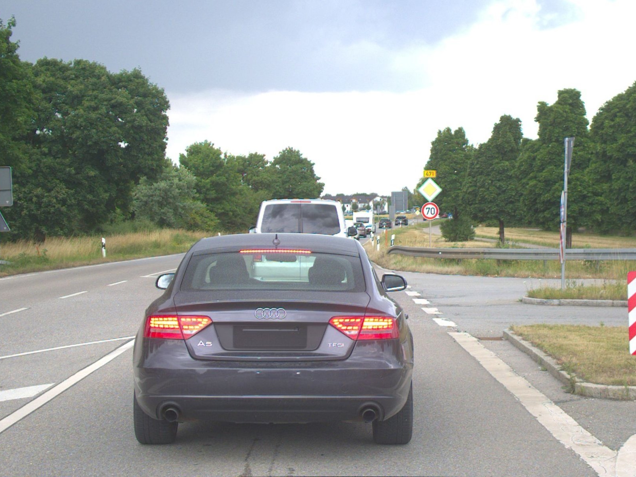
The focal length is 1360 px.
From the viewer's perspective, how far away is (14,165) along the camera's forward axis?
53.6 metres

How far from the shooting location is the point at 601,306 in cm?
2458

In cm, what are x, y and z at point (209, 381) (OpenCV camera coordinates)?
(-64, 83, 800)

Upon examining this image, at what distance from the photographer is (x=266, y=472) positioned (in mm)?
8114

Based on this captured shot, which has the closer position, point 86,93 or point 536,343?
point 536,343

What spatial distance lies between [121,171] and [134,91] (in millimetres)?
4273

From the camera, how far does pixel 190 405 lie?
8.03m

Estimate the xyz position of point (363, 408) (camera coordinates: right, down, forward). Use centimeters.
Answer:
(27, 100, 804)

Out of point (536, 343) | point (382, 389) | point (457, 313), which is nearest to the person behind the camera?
point (382, 389)

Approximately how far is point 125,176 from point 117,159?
1.00 meters

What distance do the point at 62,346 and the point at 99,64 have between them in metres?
57.7

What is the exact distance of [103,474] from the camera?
26.7 feet

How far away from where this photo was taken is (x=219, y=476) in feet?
26.4

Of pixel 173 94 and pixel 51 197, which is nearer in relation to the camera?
pixel 51 197

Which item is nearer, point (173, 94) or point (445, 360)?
point (445, 360)

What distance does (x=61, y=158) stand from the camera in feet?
227

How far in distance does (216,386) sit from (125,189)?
64.7 metres

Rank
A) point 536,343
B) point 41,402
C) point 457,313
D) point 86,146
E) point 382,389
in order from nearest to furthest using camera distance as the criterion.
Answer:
point 382,389, point 41,402, point 536,343, point 457,313, point 86,146

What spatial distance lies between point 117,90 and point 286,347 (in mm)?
64666

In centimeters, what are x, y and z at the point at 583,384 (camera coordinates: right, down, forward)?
(228, 125, 1168)

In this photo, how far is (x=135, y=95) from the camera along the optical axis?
71065 mm

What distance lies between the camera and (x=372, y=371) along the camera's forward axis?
810 centimetres

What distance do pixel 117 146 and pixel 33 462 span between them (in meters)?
62.0
